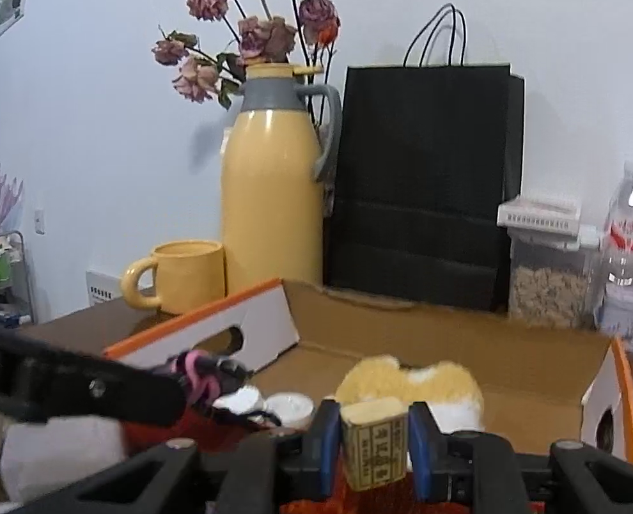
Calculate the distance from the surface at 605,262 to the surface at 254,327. My estimate is 45.1cm.
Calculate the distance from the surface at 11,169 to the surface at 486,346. My estimate is 198.4cm.
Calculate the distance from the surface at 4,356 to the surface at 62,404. My estimate is 2.1cm.
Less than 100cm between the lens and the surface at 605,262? Yes
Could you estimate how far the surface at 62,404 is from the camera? About 11.0cm from the camera.
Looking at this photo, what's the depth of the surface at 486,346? The camera is 38.7cm from the surface at 486,346.
